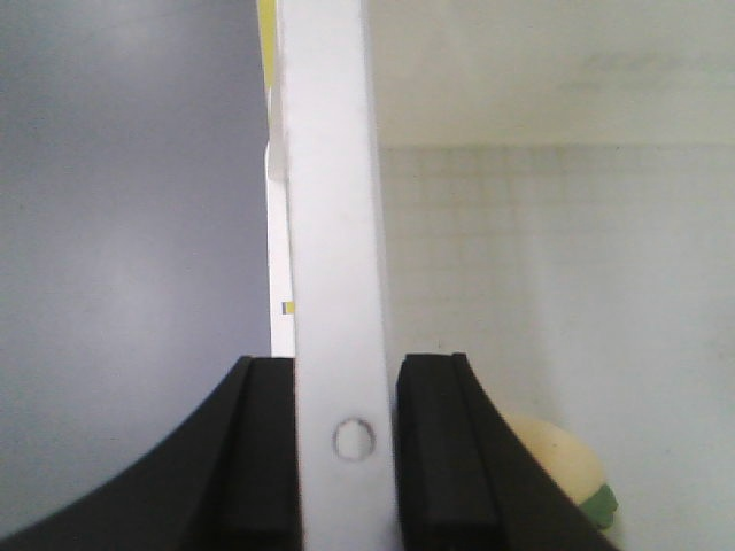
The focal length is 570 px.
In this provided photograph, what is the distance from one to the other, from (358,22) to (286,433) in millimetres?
70

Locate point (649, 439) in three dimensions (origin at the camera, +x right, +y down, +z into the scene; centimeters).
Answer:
(29.8, 19.1, 57.6)

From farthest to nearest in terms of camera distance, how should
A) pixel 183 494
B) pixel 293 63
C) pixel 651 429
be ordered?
pixel 651 429 → pixel 293 63 → pixel 183 494

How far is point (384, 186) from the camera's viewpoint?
74.9 cm

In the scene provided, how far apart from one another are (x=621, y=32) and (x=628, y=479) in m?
0.442

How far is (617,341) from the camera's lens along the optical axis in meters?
0.665

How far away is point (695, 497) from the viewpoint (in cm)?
55.1

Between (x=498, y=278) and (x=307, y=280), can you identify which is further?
(x=498, y=278)

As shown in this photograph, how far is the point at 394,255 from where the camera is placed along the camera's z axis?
69.7cm

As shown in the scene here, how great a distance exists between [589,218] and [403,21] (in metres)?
0.624

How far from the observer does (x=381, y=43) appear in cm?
26.6

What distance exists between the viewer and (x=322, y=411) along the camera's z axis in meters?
0.080

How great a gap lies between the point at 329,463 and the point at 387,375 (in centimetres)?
1.5

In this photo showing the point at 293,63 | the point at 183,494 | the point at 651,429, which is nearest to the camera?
the point at 183,494

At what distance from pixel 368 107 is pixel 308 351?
43 mm

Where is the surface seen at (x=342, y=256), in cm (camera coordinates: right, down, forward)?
(-0.2, 0.1, 8.9)

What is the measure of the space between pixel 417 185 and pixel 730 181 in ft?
1.627

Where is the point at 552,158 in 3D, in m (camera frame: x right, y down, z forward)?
(0.289, -0.133, 0.829)

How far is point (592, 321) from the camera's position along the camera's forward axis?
26.67 inches

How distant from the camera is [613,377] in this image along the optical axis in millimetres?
630

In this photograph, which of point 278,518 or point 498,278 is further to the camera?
point 498,278

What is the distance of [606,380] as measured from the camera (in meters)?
0.624
